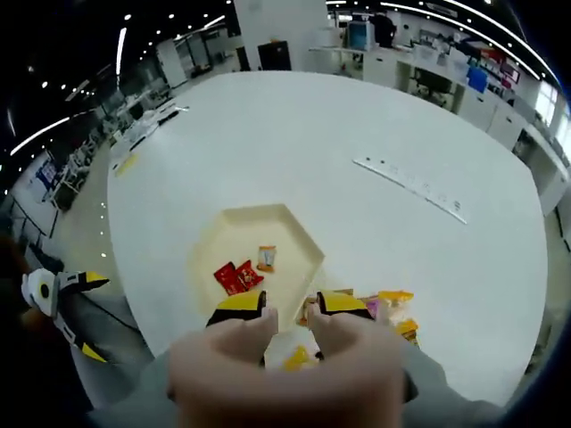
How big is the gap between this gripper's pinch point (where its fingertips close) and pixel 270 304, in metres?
0.141

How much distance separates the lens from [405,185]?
330mm

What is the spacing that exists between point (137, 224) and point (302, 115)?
22.55 inches

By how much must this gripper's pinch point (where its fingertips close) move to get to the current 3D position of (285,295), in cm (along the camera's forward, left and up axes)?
(11.8, 1.8, -6.4)

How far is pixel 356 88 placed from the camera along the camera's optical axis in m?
0.646

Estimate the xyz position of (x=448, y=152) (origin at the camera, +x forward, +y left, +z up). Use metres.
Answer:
(0.369, -0.439, 0.160)

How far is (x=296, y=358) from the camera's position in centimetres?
19.1

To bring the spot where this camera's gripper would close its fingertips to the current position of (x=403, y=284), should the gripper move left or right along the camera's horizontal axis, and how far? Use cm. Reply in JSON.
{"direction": "right", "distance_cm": 15.8}

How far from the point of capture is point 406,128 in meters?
0.444

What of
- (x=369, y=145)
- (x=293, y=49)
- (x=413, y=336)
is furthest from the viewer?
(x=293, y=49)

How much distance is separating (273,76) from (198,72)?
20.571 ft

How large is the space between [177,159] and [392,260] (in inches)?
24.50

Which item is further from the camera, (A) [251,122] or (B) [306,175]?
(A) [251,122]

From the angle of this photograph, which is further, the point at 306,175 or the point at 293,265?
the point at 306,175

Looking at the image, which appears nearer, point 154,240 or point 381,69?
point 154,240

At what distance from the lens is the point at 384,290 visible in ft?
0.757

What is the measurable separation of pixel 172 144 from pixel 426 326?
865 millimetres

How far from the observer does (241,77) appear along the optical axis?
104.5 cm

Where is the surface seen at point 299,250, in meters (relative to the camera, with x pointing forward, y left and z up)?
(0.282, -0.014, -0.060)

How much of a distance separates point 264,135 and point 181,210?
29.4 cm

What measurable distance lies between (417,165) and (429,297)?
0.292 meters

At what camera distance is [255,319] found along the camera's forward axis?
76 mm

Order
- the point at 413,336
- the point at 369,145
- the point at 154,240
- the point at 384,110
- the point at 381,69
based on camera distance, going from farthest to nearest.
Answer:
the point at 381,69 → the point at 384,110 → the point at 369,145 → the point at 154,240 → the point at 413,336

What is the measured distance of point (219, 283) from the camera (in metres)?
0.266

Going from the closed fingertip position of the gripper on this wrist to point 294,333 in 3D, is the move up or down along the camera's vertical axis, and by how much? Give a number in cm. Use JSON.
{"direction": "down", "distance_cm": 11.1}

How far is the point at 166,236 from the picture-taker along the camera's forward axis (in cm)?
34.2

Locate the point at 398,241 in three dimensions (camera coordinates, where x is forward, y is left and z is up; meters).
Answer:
(0.270, -0.177, -0.050)
